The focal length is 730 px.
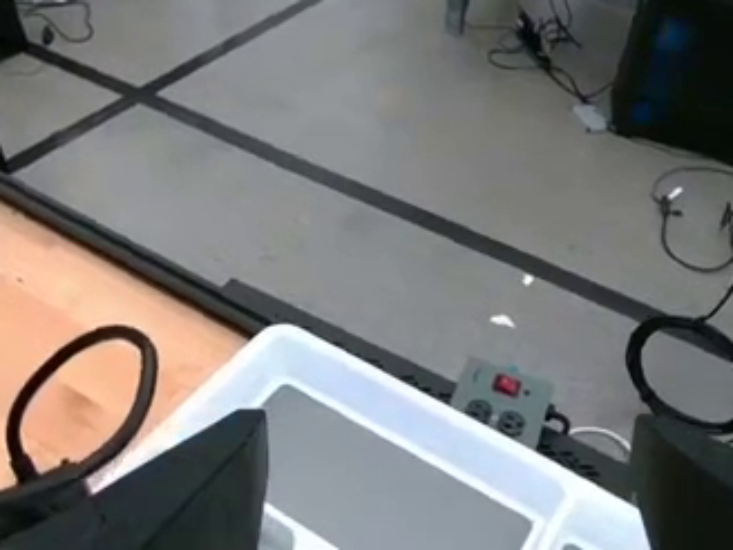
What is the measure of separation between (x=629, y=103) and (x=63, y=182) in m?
1.764

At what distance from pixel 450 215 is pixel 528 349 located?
0.522 meters

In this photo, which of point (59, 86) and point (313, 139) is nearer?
point (313, 139)

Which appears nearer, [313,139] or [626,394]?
[626,394]

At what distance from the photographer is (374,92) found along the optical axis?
100.67 inches

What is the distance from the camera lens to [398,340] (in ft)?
5.622

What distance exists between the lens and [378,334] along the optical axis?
1730mm

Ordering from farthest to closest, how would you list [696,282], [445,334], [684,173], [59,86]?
1. [59,86]
2. [684,173]
3. [696,282]
4. [445,334]

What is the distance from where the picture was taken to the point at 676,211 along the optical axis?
2126 mm

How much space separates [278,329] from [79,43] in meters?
2.574

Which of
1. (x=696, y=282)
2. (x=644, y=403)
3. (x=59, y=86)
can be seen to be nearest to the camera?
(x=644, y=403)

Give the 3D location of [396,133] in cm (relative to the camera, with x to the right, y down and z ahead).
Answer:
(10.1, -45.8, 237.3)

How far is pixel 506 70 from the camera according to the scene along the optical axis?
8.900ft

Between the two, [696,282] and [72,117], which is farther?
[72,117]

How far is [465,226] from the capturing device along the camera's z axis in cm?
203.9

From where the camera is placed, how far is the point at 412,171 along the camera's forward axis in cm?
222.0

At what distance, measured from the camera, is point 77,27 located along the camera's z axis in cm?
283.6

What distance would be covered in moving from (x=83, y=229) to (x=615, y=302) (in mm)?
1481

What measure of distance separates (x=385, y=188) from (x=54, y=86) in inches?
48.96

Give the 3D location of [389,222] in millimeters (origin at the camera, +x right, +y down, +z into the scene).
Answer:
(68, -145, 2037)

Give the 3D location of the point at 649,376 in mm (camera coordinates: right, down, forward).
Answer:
(642, 231, 1609)

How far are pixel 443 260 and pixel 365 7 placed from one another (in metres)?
1.555

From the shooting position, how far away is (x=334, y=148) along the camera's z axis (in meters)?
2.295
